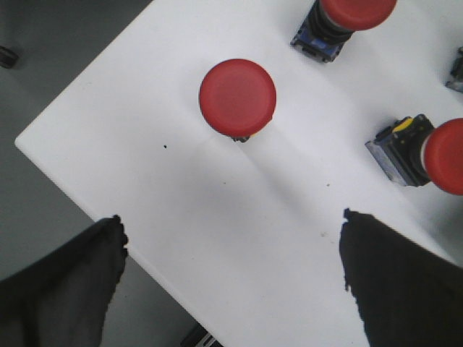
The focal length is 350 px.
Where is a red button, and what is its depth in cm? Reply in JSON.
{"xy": [236, 90], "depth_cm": 17.1}
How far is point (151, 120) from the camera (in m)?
0.244
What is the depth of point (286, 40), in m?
0.244
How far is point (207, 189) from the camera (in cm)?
24.7
